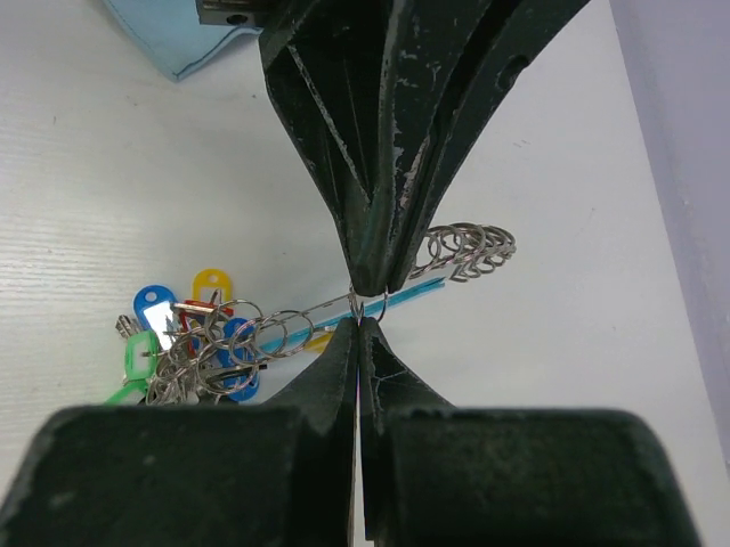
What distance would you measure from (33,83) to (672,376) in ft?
2.009

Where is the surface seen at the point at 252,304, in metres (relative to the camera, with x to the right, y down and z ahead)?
(-0.069, 0.018, 0.273)

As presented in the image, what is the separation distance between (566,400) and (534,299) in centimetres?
9.3

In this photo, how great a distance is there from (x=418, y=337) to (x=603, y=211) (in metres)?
0.301

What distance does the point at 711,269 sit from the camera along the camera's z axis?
53.1cm

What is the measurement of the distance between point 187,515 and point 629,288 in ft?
1.778

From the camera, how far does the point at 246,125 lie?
30.2 cm

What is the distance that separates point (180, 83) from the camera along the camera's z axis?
0.941 feet

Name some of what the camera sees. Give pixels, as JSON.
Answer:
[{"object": "keyring", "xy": [299, 323]}]

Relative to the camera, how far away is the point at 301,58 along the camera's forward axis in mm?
119

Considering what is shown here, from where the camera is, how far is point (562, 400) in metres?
0.390

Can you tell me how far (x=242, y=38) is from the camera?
317 millimetres

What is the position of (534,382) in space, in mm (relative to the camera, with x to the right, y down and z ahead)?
(144, 92, 378)

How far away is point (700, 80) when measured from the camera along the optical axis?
54.6 centimetres

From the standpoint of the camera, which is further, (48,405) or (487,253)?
(48,405)

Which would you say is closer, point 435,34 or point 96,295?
point 435,34

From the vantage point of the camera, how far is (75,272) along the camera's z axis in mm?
234

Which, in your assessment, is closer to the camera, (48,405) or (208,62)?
(48,405)
